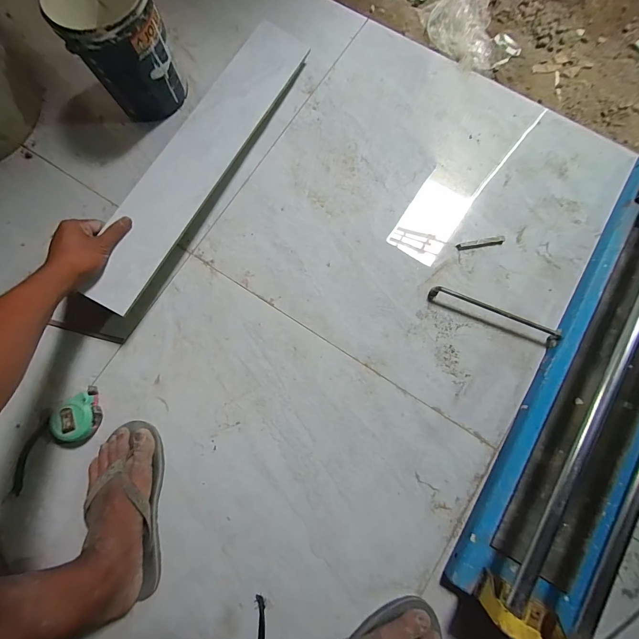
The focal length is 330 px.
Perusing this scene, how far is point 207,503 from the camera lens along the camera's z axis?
50.2cm

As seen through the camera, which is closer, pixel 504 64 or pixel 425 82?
pixel 425 82

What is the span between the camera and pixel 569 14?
2.514 feet

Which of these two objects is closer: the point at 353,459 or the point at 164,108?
the point at 353,459

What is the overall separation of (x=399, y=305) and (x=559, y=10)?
85.0 centimetres

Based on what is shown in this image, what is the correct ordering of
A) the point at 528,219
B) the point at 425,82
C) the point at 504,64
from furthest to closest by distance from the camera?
the point at 504,64 → the point at 425,82 → the point at 528,219

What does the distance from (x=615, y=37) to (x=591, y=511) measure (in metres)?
1.015

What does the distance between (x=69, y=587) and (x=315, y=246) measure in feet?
1.791

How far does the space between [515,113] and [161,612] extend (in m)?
1.032

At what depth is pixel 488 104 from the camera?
636 millimetres

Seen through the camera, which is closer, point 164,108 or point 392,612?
point 392,612

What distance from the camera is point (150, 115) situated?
0.617m

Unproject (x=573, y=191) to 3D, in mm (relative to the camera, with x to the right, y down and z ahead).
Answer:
(467, -235, 599)

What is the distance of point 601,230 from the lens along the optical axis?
1.909 feet

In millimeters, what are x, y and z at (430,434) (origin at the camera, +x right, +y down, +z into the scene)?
(174, 181, 511)

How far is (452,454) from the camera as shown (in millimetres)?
505

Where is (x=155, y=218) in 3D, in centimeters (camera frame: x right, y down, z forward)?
(-25.7, -15.8, 51.3)

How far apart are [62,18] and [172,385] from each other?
600mm

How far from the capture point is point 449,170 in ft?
1.984

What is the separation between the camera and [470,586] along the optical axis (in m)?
0.446

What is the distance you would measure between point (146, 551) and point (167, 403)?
0.682ft

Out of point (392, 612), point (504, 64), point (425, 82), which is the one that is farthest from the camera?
point (504, 64)

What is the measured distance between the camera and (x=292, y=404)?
0.527m
